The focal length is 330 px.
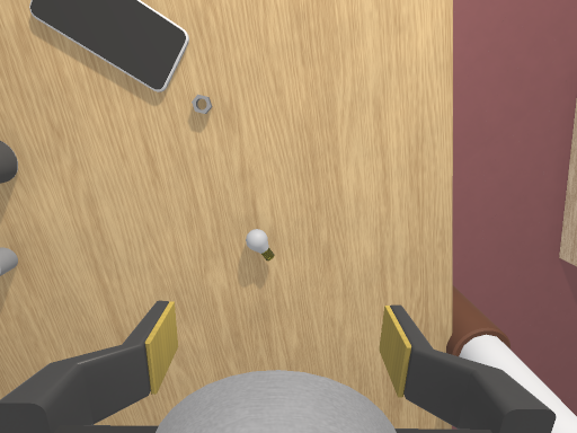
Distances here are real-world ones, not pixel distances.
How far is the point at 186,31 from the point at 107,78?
10.5cm

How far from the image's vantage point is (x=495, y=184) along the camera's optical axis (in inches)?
55.21

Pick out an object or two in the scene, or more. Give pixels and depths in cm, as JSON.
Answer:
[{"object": "phone", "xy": [120, 35], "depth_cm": 35.5}, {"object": "nut", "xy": [196, 106], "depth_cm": 37.9}, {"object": "bulb", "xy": [259, 244], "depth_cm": 41.3}]

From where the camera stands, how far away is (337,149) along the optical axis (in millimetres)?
411

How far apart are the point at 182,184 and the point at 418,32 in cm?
33.2

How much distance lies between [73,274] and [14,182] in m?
0.135

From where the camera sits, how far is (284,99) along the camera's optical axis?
0.391 metres

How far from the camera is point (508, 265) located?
152.2 cm

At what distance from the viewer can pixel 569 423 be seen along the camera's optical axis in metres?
0.331

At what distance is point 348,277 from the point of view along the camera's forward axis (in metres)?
0.465

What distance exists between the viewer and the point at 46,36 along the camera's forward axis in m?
0.358

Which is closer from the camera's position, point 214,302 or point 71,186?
point 71,186

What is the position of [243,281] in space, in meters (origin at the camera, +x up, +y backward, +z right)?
(-0.090, -0.458, -0.062)

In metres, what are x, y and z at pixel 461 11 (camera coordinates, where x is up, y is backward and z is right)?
(0.745, -1.200, 0.630)

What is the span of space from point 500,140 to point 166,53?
1.412m

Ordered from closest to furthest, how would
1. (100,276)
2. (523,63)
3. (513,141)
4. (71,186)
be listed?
1. (71,186)
2. (100,276)
3. (523,63)
4. (513,141)

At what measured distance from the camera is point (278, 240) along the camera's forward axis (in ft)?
1.453
